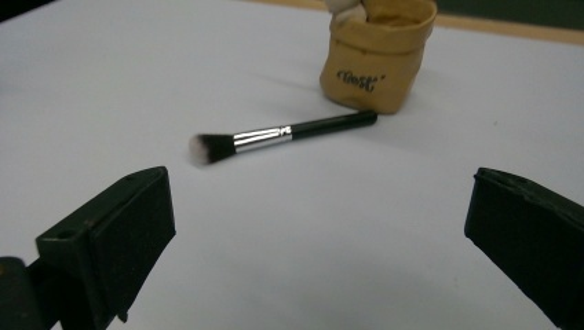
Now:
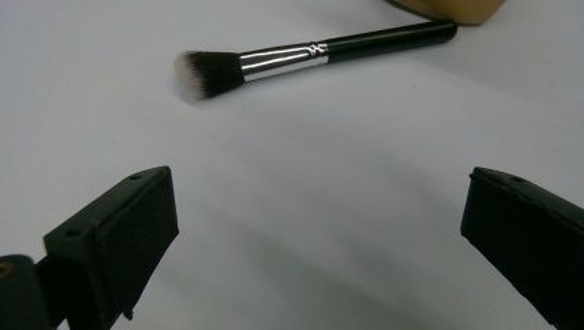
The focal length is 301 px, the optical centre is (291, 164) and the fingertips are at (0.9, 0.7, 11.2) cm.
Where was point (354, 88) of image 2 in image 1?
[311, 155]
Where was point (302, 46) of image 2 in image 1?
[274, 128]
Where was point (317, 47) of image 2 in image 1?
[284, 129]
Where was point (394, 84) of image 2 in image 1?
[338, 151]
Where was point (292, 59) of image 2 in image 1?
[268, 137]
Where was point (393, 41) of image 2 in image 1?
[335, 125]
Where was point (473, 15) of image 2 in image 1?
[387, 107]
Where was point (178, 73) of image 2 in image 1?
[191, 147]
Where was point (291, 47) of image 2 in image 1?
[267, 129]
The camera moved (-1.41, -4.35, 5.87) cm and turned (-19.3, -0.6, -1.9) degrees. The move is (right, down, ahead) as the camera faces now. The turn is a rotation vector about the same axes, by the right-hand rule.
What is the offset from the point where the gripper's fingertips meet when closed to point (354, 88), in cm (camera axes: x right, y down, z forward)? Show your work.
Match in image 1: (311, 155)
Lens distortion: small
Corrected for the turn = (311, 155) rotated by (19.3, 0.6, 1.9) degrees = (318, 49)
Parallax in y = 49 - 88 = -39 px
Pixels from centre = 49 - 164 = -115 px
Depth = (focal length * move down - pixels from centre * move ahead) / parallax = (301 * (-4.35) - (-115) * 5.87) / (-39) = (-1309.35 - (-675.05)) / (-39) = -634.3 / (-39) = 16.3 cm
Right of the camera = (x - centre x) * depth / focal length = (354 - 291) * 16.3 / 301 = 3.4 cm
Down from the camera = (y - centre y) * depth / focal length = (88 - 164) * 16.3 / 301 = -4.1 cm
Offset = (right, down, depth) - fingertips = (3.4, -4.1, 16.3) - (0.9, 0.7, 11.2) = (2.5, -4.8, 5.1) cm
Between the fingers? no
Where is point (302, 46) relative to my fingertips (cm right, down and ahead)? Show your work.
Match in image 1: (274, 128)
Lens distortion: small
Corrected for the turn = (274, 128) rotated by (19.3, 0.6, 1.9) degrees = (279, 16)
Parallax in y = 16 - 46 = -30 px
Pixels from centre = 16 - 164 = -148 px
Depth = (focal length * move down - pixels from centre * move ahead) / parallax = (301 * (-4.35) - (-148) * 5.87) / (-30) = (-1309.35 - (-868.76)) / (-30) = -440.59 / (-30) = 14.7 cm
Right of the camera = (x - centre x) * depth / focal length = (302 - 291) * 14.7 / 301 = 0.5 cm
Down from the camera = (y - centre y) * depth / focal length = (46 - 164) * 14.7 / 301 = -5.8 cm
Offset = (right, down, depth) - fingertips = (0.5, -5.8, 14.7) - (0.9, 0.7, 11.2) = (-0.4, -6.5, 3.5) cm
Between the fingers? no
